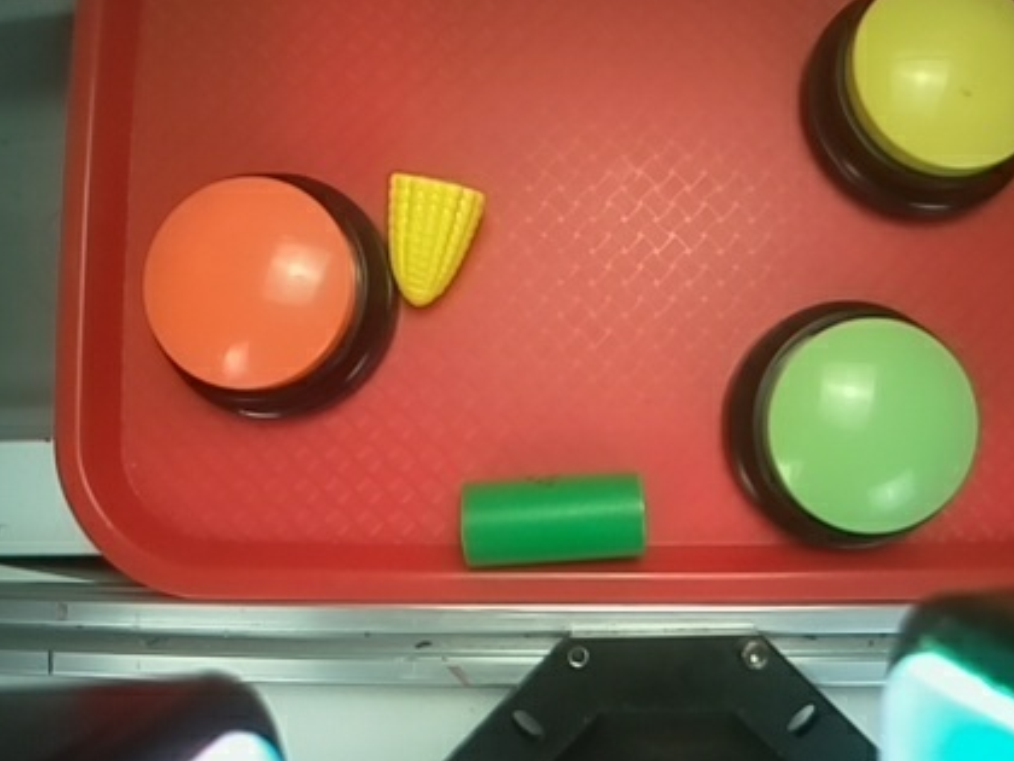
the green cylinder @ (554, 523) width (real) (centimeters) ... 2.9
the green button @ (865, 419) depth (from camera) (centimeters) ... 26.6
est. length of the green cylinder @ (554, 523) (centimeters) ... 6.3
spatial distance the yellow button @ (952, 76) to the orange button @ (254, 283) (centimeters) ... 24.4
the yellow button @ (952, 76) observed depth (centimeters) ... 26.3
